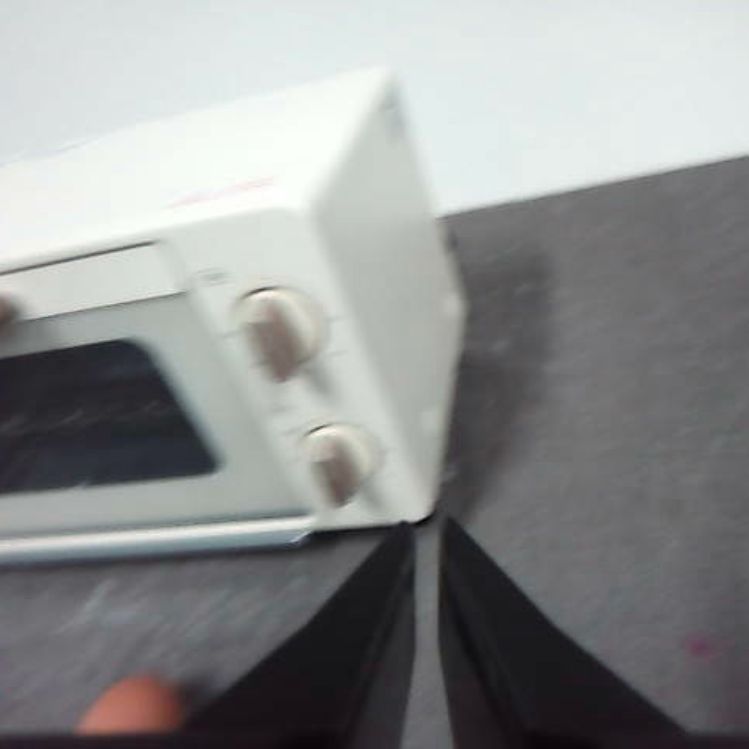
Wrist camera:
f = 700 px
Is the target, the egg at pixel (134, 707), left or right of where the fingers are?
left
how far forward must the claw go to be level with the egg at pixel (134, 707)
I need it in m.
about 0.126 meters
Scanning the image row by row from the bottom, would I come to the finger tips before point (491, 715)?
no
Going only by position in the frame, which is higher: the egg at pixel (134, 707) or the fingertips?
the fingertips
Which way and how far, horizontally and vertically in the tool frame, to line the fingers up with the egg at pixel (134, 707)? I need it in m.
left by 0.124 meters, down by 0.171 meters
